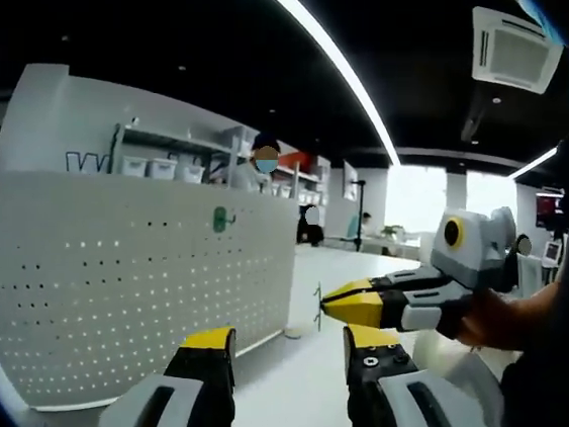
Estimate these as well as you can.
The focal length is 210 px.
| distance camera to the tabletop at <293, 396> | 0.29 meters |
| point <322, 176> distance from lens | 5.09 meters |
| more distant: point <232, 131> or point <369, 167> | Point <369, 167> |
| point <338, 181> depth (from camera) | 5.54 meters |
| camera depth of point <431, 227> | 4.46 meters |
